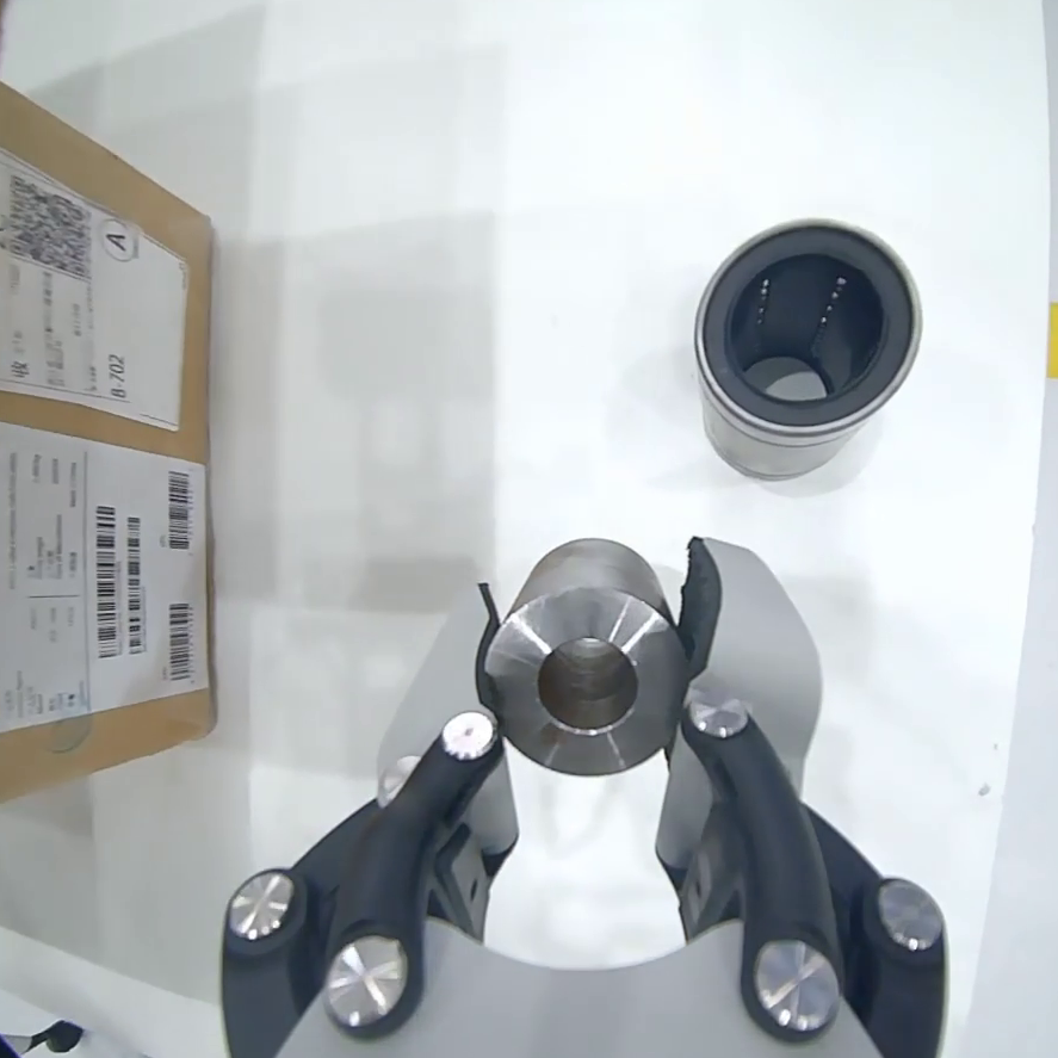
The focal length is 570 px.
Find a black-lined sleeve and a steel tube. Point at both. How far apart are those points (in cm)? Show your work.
Black-lined sleeve: pixel (803, 358), depth: about 18.9 cm
Steel tube: pixel (591, 682), depth: about 10.3 cm
Offset in the image plane: about 11.9 cm
Depth offset = 18.9 - 10.3 = 8.6 cm
Distance = sqrt(offset in the image plane^2 + depth offset^2) = sqrt(11.9^2 + 8.6^2) = 14.7 cm
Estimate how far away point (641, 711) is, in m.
0.10
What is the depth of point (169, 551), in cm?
23.1
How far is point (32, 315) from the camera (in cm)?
17.5
